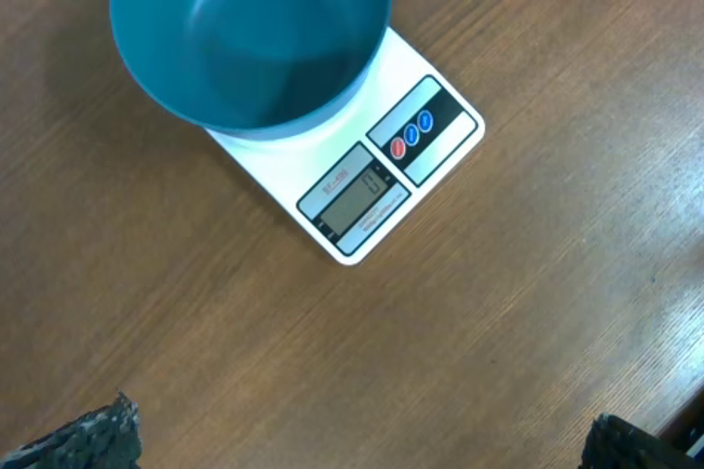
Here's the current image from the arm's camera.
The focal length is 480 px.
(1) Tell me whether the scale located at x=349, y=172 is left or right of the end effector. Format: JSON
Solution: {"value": "left"}
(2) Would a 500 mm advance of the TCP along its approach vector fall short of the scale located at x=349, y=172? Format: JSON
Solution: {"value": false}
